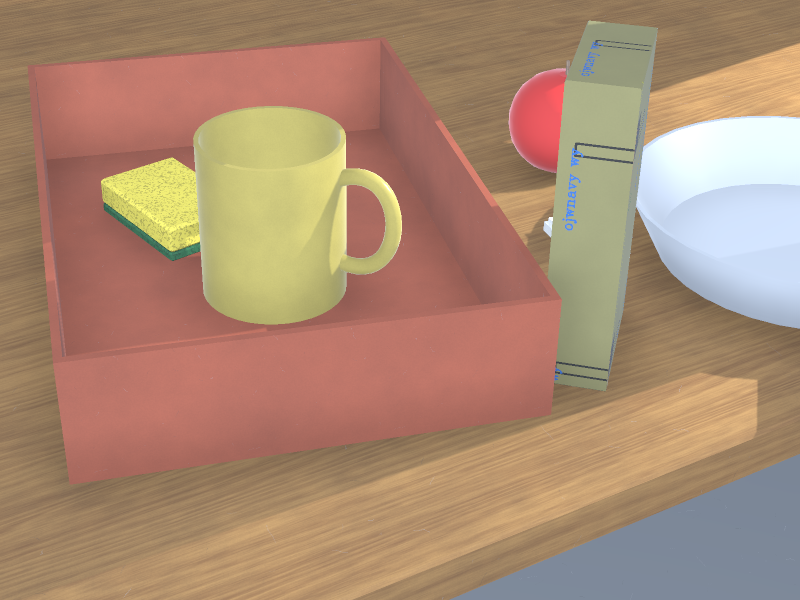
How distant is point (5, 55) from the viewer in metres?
1.188

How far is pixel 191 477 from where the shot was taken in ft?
2.341

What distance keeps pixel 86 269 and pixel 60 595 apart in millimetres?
291

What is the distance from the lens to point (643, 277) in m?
0.892

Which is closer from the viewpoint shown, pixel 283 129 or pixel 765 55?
pixel 283 129

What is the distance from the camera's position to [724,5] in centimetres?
132.6

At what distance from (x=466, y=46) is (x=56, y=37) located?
1.188 feet

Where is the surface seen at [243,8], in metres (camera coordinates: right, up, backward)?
(-0.146, 0.272, -1.296)

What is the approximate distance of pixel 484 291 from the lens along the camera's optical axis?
846 mm

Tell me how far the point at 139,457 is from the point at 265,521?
76 mm

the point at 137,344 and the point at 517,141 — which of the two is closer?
the point at 137,344

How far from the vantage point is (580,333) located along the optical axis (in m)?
0.768

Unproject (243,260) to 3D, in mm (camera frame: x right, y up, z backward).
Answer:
(-91, 23, -811)

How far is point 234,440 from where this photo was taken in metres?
0.719

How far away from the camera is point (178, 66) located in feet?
3.288

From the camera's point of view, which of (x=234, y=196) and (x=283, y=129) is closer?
(x=234, y=196)

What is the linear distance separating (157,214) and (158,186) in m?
0.039
